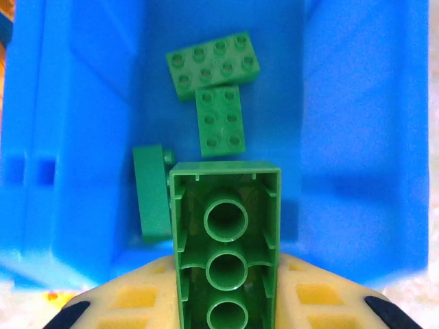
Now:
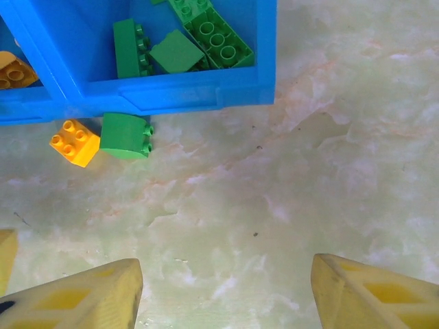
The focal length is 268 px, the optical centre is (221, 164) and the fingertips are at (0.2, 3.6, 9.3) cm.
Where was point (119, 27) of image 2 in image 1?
[142, 156]
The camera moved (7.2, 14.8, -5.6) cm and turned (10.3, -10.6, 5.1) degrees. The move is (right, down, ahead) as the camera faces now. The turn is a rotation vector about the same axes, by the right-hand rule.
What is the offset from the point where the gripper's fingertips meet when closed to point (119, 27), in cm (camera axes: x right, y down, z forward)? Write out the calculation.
Same point in image 1: (142, 156)
Lens distortion: small
With the camera's turn undone = (142, 156) rotated by (-10.3, 10.6, -5.1) degrees = (195, 209)
Shift in y = 209 - 27 = 182 px
Pixels from centre = 209 - 164 = 45 px
Depth = (focal length * move down - pixels from centre * move ahead) / shift = (268 * 14.8 - 45 * (-5.6)) / 182 = (3966.4 - (-252)) / 182 = 4218.4 / 182 = 23.2 cm
Right of the camera ~ -8.9 cm
Down from the camera ~ -12.0 cm
Offset = (right, down, depth) - fingertips = (-8.9, -12.0, 23.2) - (0.2, 3.6, 9.3) = (-9.1, -15.6, 13.9) cm
Between the fingers? no
